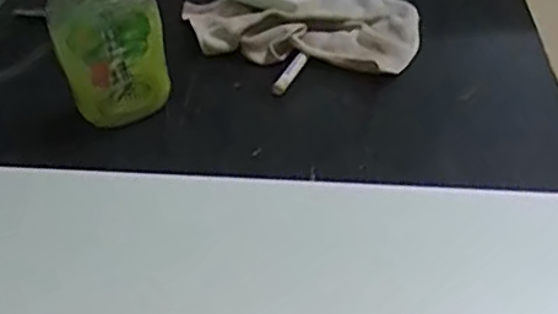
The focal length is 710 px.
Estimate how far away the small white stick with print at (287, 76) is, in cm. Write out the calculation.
Opposite edges: (305, 54), (274, 94)
Actual size ≈ 5.5 cm
Size in pixels = √((305 − 274)² + (94 − 54)²) = 51 px
Distance = focal length × actual size ÷ size in pixels = 710 × 5.5 ÷ 51 = 76.6 cm
